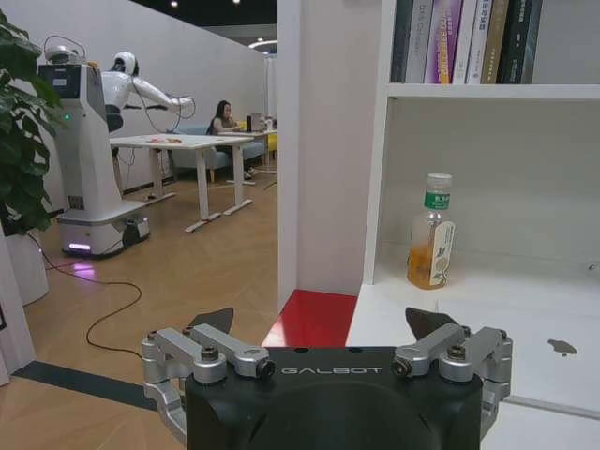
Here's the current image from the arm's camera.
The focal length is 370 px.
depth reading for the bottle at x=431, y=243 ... 0.63 m
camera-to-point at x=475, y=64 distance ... 0.57 m
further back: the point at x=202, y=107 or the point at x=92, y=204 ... The point at x=202, y=107
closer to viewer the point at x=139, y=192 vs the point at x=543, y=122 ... The point at x=543, y=122
